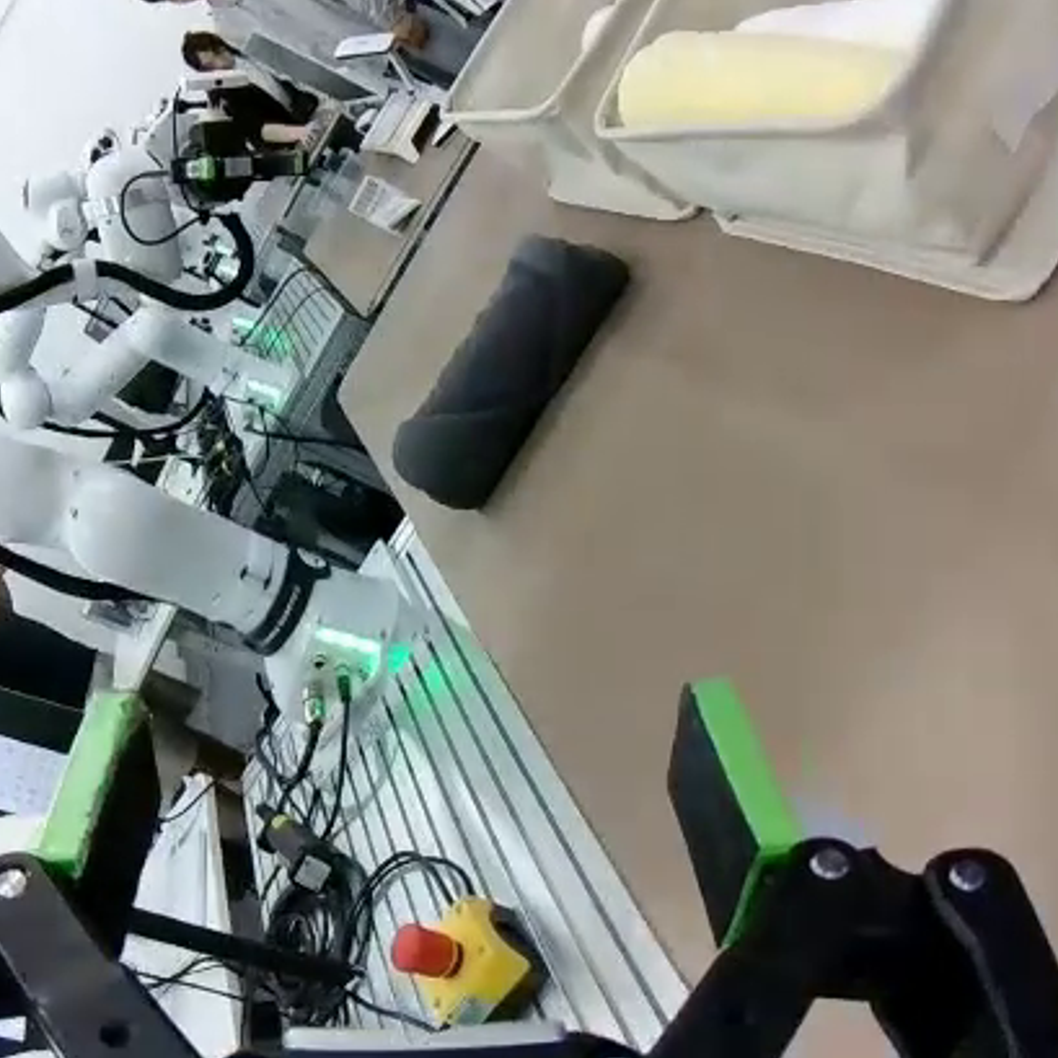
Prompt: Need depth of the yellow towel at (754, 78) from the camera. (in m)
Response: 0.40 meters

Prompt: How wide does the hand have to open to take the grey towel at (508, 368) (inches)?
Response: 3 inches

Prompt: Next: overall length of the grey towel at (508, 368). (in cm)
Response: 21 centimeters

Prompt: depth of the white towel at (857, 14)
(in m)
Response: 0.42 meters

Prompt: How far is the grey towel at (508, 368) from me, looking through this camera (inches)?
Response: 26 inches

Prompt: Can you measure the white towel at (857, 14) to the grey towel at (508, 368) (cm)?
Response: 34 centimeters

